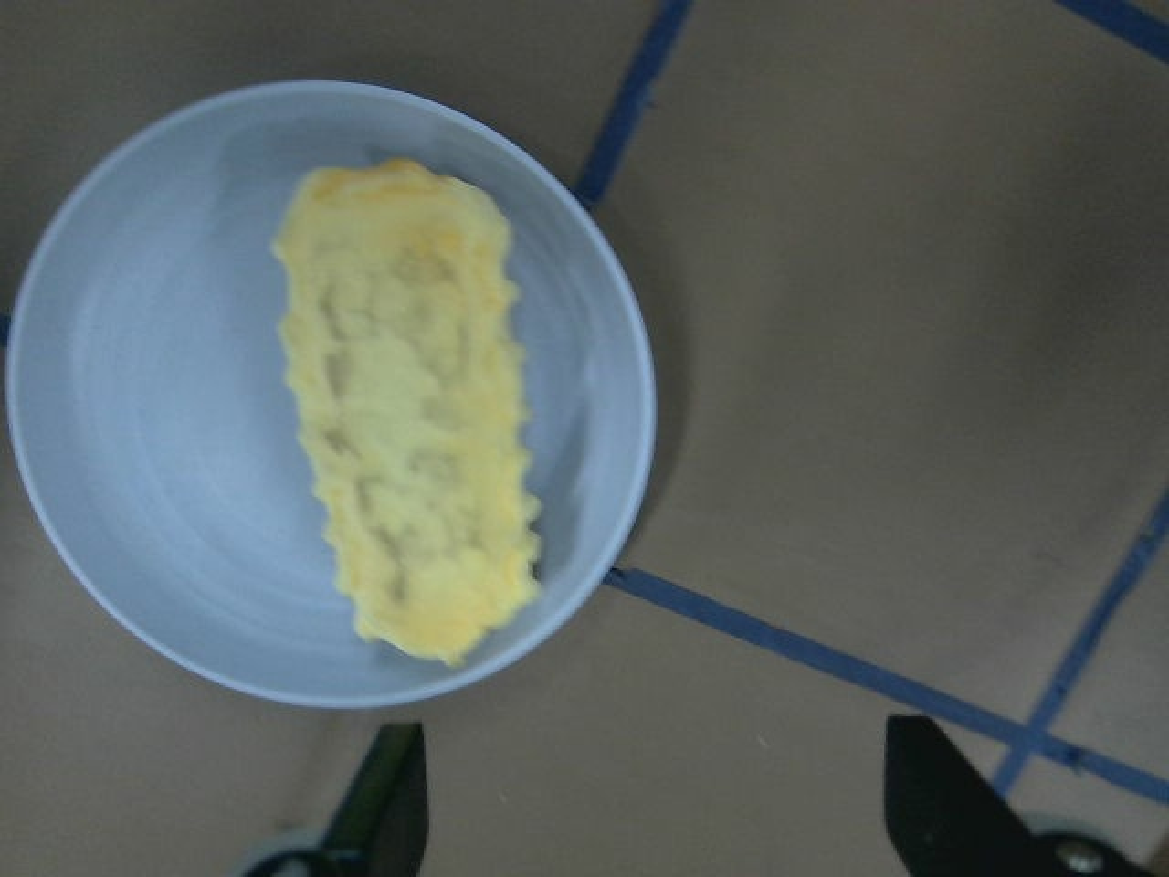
Hey, how wide's the bread? Roughly is fine.
66 mm
